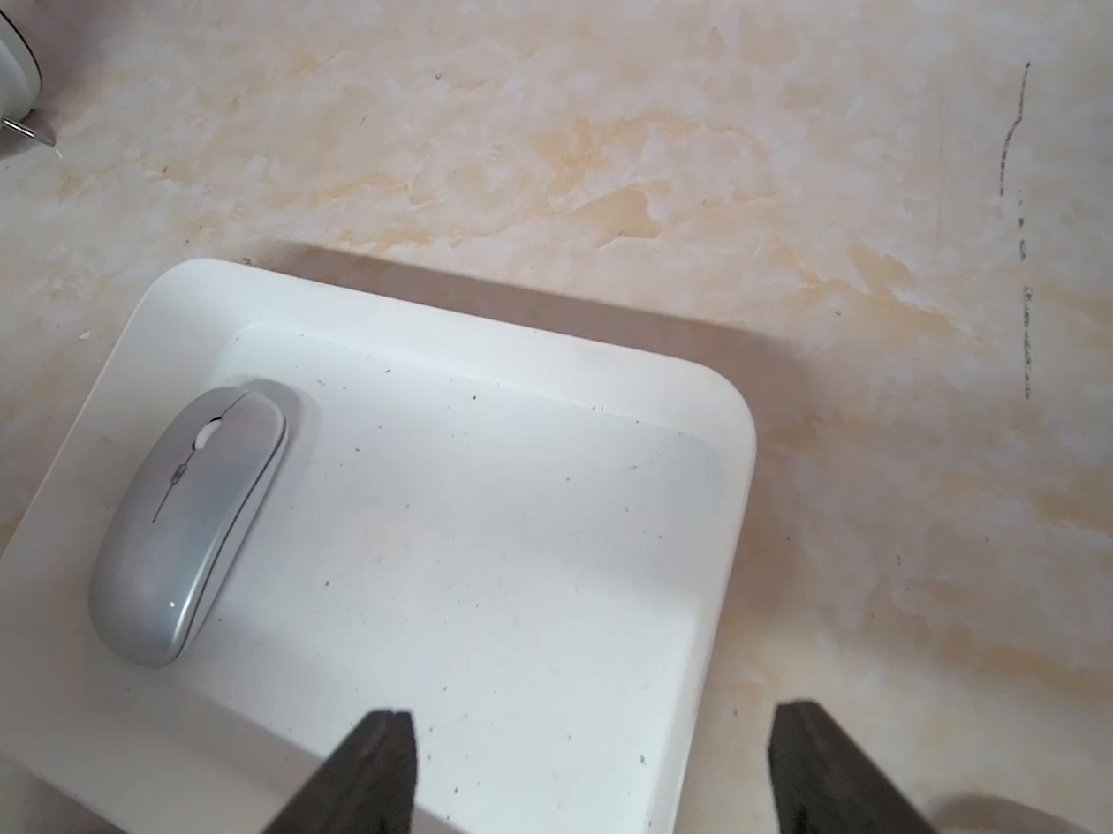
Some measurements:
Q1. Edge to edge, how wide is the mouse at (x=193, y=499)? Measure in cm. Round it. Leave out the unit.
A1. 5

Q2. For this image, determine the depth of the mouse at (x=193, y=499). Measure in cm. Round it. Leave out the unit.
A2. 24

